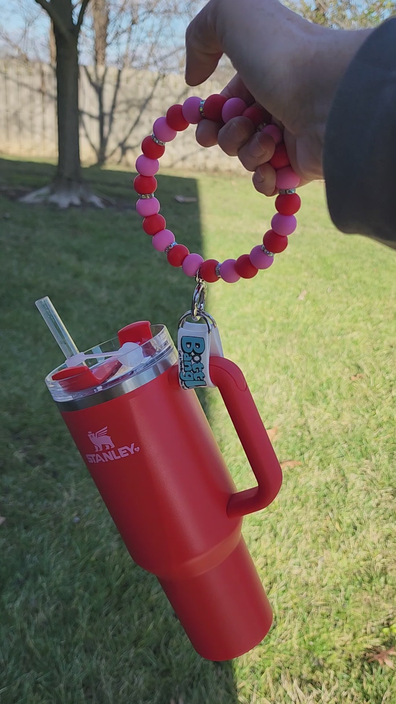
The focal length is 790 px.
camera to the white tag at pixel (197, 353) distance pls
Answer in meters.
0.559 meters
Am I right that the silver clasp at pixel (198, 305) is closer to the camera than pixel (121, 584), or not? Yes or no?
yes
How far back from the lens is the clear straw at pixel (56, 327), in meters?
0.619 meters
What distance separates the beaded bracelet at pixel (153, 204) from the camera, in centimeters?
61.8 centimeters
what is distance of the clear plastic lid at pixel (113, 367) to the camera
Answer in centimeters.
58.6 centimeters
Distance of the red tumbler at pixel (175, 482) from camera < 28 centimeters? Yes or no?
no
